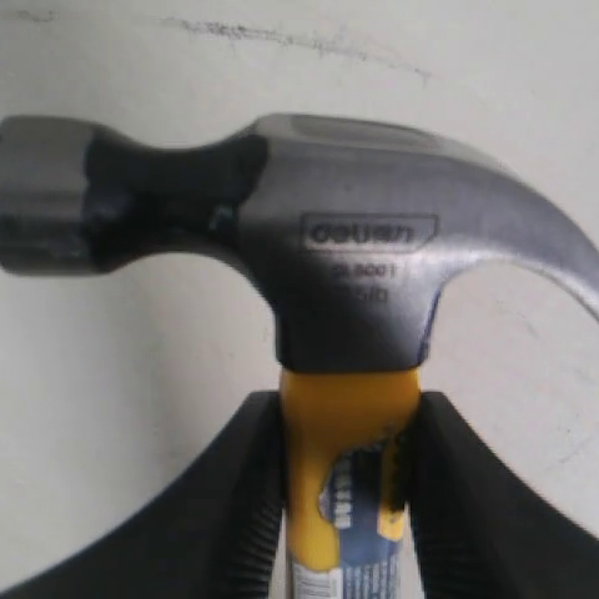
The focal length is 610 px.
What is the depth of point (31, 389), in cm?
16.7
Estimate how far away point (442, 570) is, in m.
0.089
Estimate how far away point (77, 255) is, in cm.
7.5
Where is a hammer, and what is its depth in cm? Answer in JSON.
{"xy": [348, 219], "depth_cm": 7.8}
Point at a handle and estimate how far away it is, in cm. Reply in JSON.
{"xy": [348, 421], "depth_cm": 9.6}
